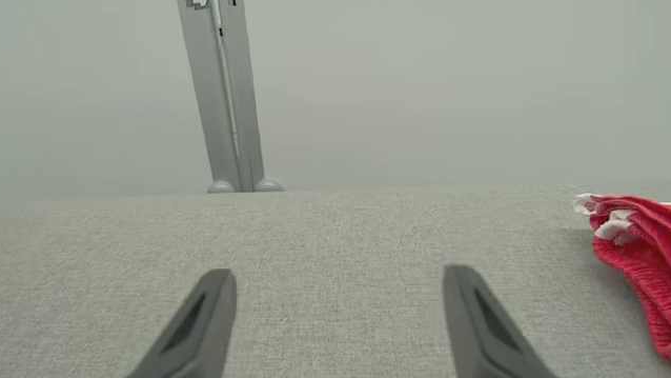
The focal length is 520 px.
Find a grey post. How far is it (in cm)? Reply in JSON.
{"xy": [209, 21], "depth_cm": 63.2}
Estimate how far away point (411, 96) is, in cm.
66.5
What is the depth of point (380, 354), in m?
0.26
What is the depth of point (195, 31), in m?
0.64
